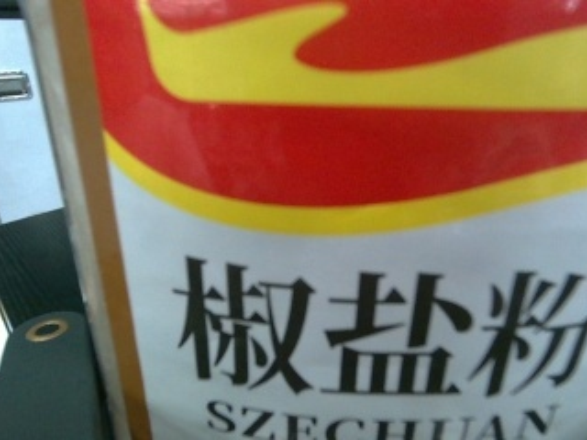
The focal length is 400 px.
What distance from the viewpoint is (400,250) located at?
4.6 centimetres

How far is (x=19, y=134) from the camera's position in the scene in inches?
61.99

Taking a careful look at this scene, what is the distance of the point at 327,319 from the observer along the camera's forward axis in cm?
4.9

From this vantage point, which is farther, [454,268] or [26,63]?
[26,63]

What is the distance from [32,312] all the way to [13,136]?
1.700 metres

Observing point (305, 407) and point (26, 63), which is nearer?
point (305, 407)

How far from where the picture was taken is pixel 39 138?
5.330ft

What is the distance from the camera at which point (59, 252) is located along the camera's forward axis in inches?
10.71

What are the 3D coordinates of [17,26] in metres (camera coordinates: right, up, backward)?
(-1.027, 0.721, -1.468)

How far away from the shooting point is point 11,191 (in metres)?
1.625

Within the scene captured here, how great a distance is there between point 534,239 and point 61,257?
0.289 meters

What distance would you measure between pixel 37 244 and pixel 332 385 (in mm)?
291

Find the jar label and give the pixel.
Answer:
(382, 275)

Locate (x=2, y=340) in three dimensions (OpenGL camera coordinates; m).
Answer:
(-0.355, -0.147, -0.483)

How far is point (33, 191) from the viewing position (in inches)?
66.07

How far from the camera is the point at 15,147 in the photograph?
1.581 meters

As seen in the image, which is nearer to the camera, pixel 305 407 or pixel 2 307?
pixel 305 407

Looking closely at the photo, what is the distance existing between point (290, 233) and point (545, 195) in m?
0.029
